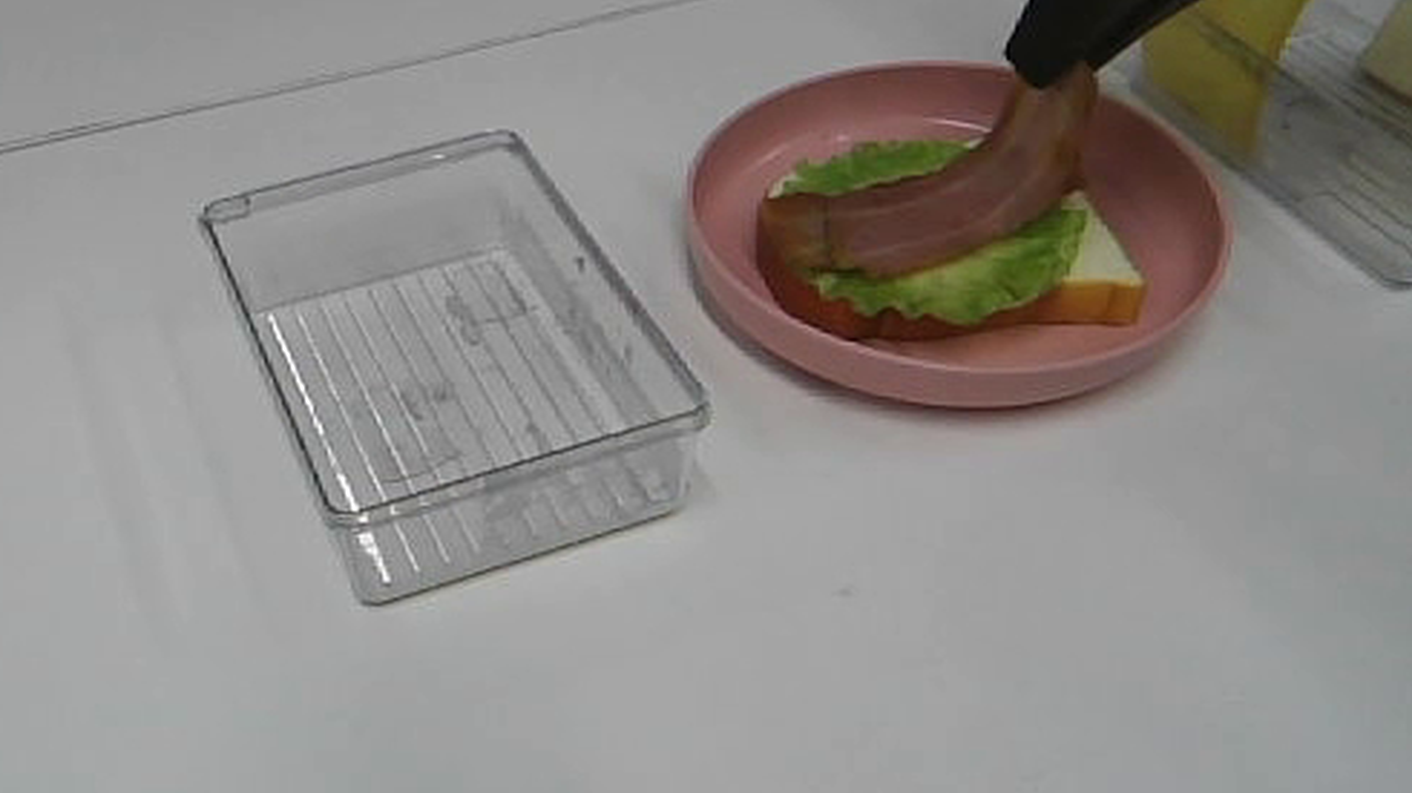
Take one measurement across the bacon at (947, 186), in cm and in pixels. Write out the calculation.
Physical size ≈ 12.2 cm
Edges: (788, 264), (1088, 119)
Size in pixels = √((1088 - 788)² + (264 - 119)²) = 333 px
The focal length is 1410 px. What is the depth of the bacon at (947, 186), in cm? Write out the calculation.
Depth = focal length · physical size / size in pixels = 1410 · 12.2 / 333 = 51.7 cm
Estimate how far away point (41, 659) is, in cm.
46.6
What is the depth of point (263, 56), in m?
0.72
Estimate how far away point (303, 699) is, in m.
0.45
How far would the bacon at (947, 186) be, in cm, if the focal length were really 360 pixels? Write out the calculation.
Depth = focal length · physical size / size in pixels = 360 · 12.2 / 333 = 13.2 cm
